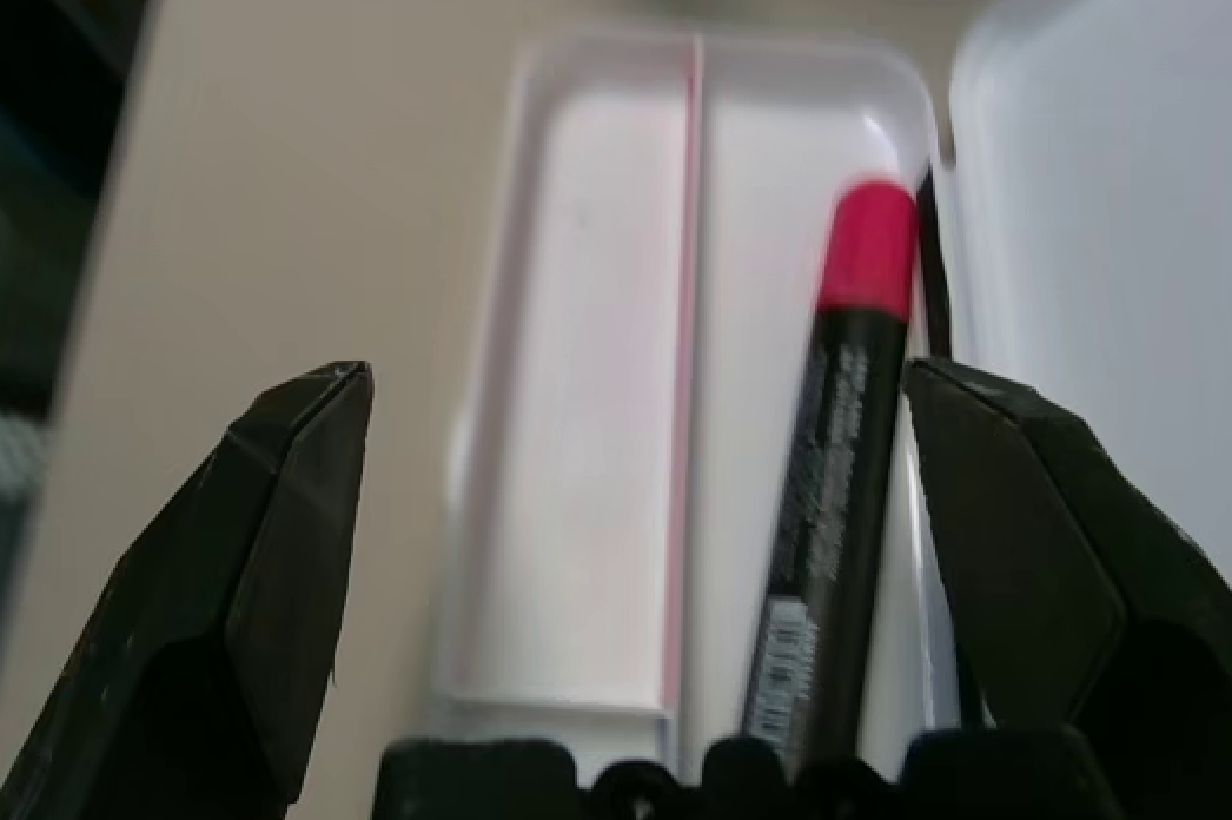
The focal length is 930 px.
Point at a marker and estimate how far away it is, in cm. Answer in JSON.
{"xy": [828, 439], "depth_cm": 15.7}
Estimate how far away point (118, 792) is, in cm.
6.8
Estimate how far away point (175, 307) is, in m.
0.185
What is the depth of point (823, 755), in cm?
13.6
